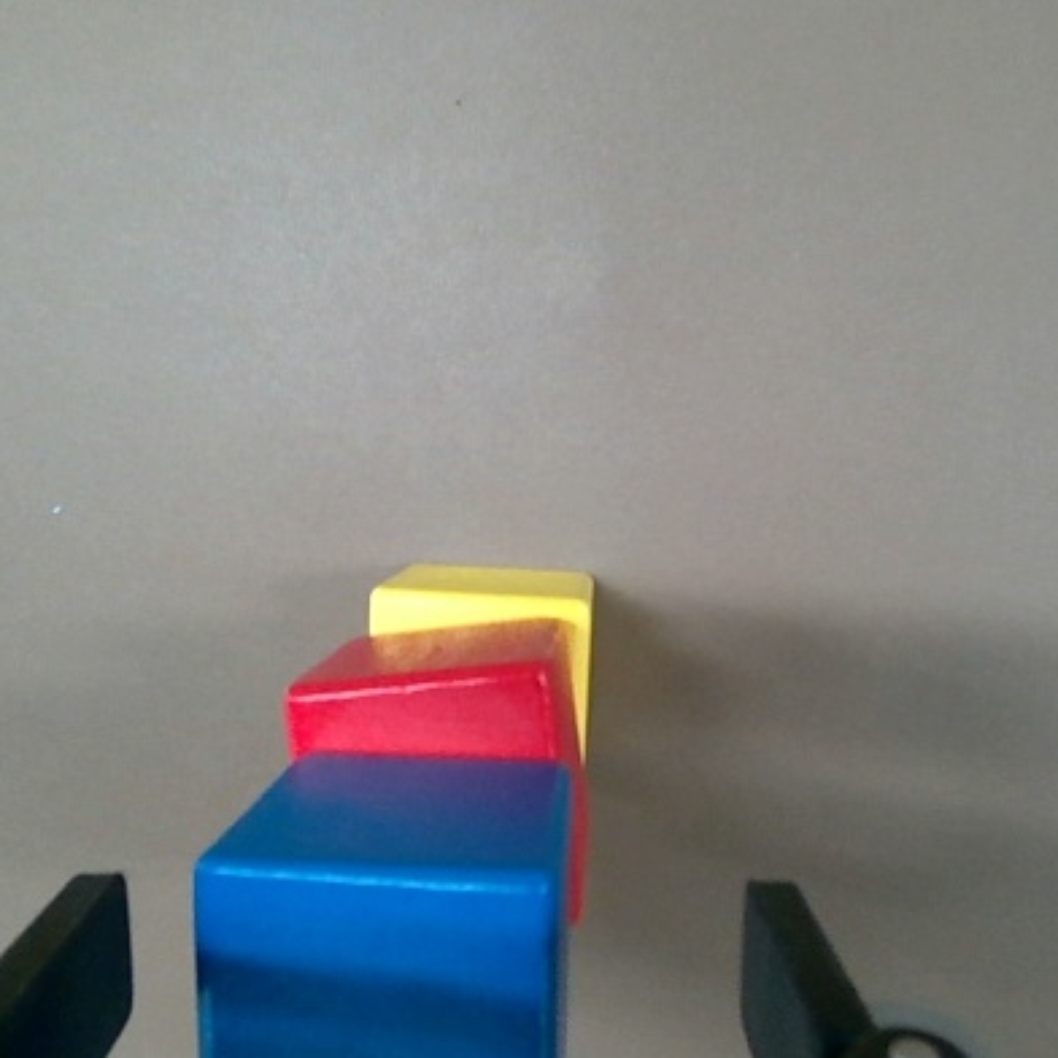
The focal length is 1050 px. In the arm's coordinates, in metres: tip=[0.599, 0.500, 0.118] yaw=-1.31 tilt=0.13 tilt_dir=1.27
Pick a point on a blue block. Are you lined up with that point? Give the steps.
Blue block: pixel (381, 902)
Going straight down, the gripper lands at: (448, 907)
Gap right in the picture ≈ -0.005 m
Gap up in the picture ≈ 0.011 m
Picture right, in the arm's axes = (cos(yaw), sin(yaw)) = (cos(-1.31), sin(-1.31)) = (0.258, -0.966)
Picture up, in the arm's axes = (-sin(yaw), cos(yaw)) = (0.966, 0.258)
Move = gap right × picture right + gap up × picture up = -0.005 × (0.258, -0.966) + 0.011 × (0.966, 0.258) = (0.009, 0.008) m
Goal = tip + move = (0.599, 0.500) + (0.009, 0.008) = (0.608, 0.508) m
Distance to move = √(0.009² + 0.008²) = 0.012 m
Lined up (within 0.02 m)? 0.012 < 0.02, so yes
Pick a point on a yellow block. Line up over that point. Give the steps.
Yellow block: pixel (430, 597)
Going straight down, the gripper lands at: (448, 907)
Gap right in the picture ≈ -0.015 m
Gap up in the picture ≈ 0.041 m
Picture right, in the arm's axes = (cos(yaw), sin(yaw)) = (cos(-1.31), sin(-1.31)) = (0.258, -0.966)
Picture up, in the arm's axes = (-sin(yaw), cos(yaw)) = (0.966, 0.258)
Move = gap right × picture right + gap up × picture up = -0.015 × (0.258, -0.966) + 0.041 × (0.966, 0.258) = (0.036, 0.025) m
Goal = tip + move = (0.599, 0.500) + (0.036, 0.025) = (0.635, 0.525) m
Distance to move = √(0.036² + 0.025²) = 0.044 m
Lined up before the move (within 0.02 m)? 0.044 ≥ 0.02, so no
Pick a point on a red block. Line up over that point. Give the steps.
Red block: pixel (452, 692)
Going straight down, the gripper lands at: (448, 907)
Gap right in the picture ≈ -0.002 m
Gap up in the picture ≈ 0.030 m
Picture right, in the arm's axes = (cos(yaw), sin(yaw)) = (cos(-1.31), sin(-1.31)) = (0.258, -0.966)
Picture up, in the arm's axes = (-sin(yaw), cos(yaw)) = (0.966, 0.258)
Move = gap right × picture right + gap up × picture up = -0.002 × (0.258, -0.966) + 0.030 × (0.966, 0.258) = (0.028, 0.010) m
Goal = tip + move = (0.599, 0.500) + (0.028, 0.010) = (0.627, 0.510) m
Distance to move = √(0.028² + 0.010²) = 0.030 m
Lined up before the move (within 0.02 m)? 0.030 ≥ 0.02, so no
